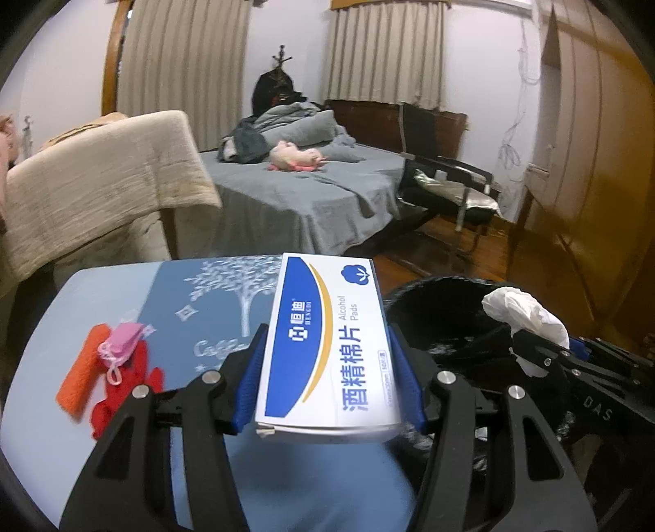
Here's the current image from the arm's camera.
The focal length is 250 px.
Determine the distance from the black chair at (450,184) to the point at (414,412). Report lengths in cm. Return JSON.
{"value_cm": 147.5}
Give me the range from the camera to the grey bed at (307,188). Report lengths in cm. Return JSON.
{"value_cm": 97.1}
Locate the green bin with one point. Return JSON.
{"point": null}
Give a pixel on the red cloth, and its distance along the optical axis in cm. Return JSON.
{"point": [127, 381], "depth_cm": 18.7}
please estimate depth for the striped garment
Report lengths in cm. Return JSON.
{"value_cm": null}
Where in the image do you see the small pink pouch, and how far from the camera (in cm)? Return JSON.
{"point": [123, 344], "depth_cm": 21.1}
